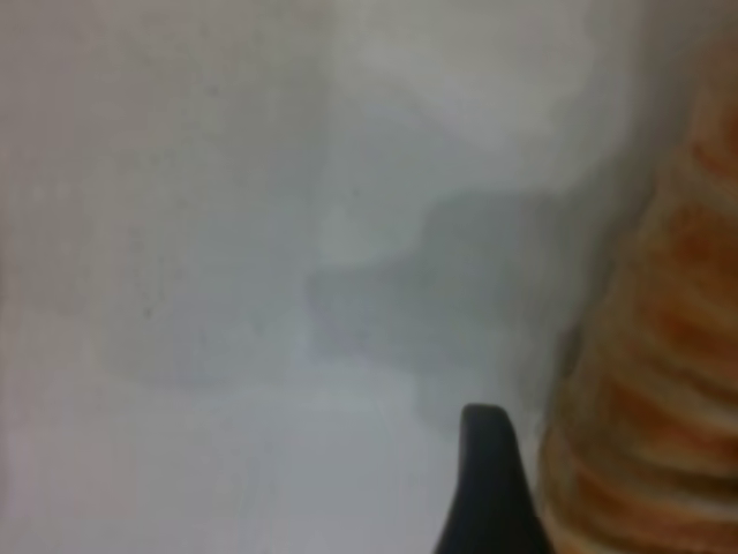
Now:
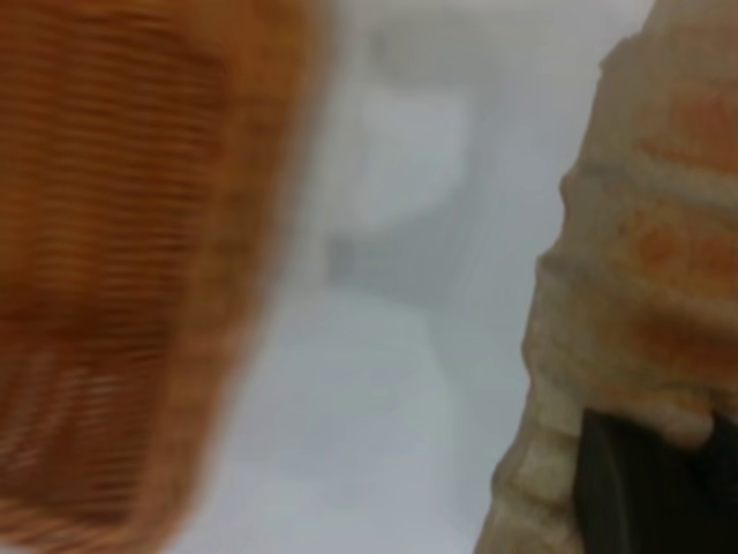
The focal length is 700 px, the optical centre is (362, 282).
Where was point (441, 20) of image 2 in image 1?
out of view
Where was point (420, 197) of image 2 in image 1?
[188, 99]
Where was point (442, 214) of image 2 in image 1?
[244, 124]
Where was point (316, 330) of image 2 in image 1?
[91, 379]
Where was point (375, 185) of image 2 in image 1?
[88, 90]
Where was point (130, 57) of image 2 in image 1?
out of view
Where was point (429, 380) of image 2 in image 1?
[318, 430]
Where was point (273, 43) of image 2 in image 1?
out of view
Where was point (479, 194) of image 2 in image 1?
[309, 66]
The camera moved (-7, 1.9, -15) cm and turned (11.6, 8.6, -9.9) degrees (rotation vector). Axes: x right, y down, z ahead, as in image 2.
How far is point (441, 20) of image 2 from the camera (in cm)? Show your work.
In image 1: out of view, so can't triangulate
Depth ≈ 26.1 cm
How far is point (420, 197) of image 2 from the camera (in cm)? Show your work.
In image 1: (188, 99)
Lens distortion: small
Corrected for the turn = (188, 99) rotated by (-11.6, -8.6, 9.9) degrees = (103, 203)
Shift in x = 103 − 420 = -317 px
Pixels from centre = 103 − 362 = -259 px
Depth = (focal length × move right − pixels from centre × move ahead) / shift = (700 × (-7) − (-259) × (-15)) / (-317) = (-4900 − 3885) / (-317) = -8785 / (-317) = 27.7 cm
